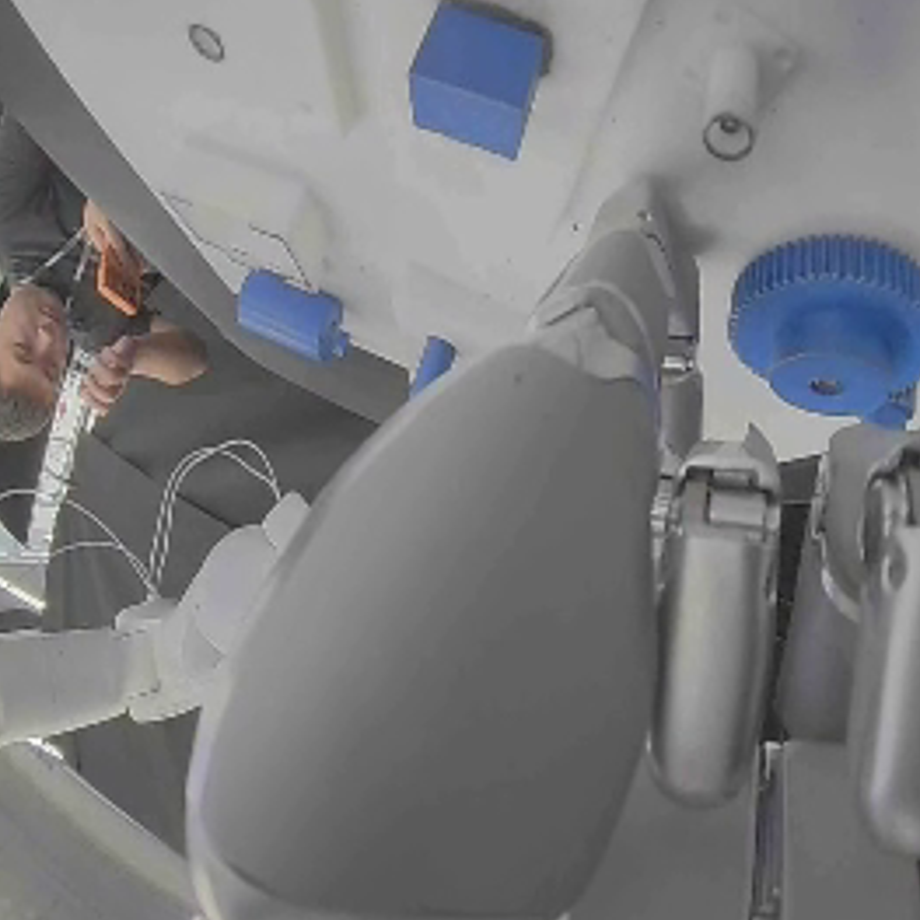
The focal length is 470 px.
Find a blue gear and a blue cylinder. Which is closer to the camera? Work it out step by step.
Blue gear: at (848, 327), depth ≈ 9.8 cm
Blue cylinder: at (306, 323), depth ≈ 25.5 cm
Compare the depths: 9.8 < 25.5
Closer to the camera: blue gear
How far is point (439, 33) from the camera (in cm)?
7.4
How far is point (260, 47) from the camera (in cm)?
10.0
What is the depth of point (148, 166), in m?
0.19
